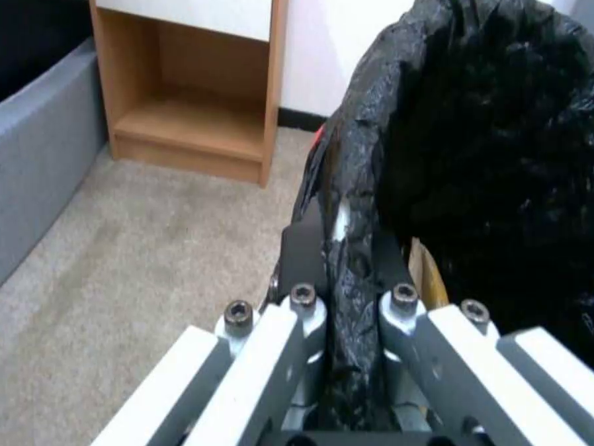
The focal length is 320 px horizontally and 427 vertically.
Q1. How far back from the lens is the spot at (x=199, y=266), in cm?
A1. 63.7

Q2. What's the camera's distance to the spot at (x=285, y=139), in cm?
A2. 103.9

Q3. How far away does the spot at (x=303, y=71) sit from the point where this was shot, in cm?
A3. 103.0

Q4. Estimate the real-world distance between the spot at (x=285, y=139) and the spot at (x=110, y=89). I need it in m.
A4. 0.490

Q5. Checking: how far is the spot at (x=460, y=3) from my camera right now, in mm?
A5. 145

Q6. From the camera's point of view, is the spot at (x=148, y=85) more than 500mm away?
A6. Yes.

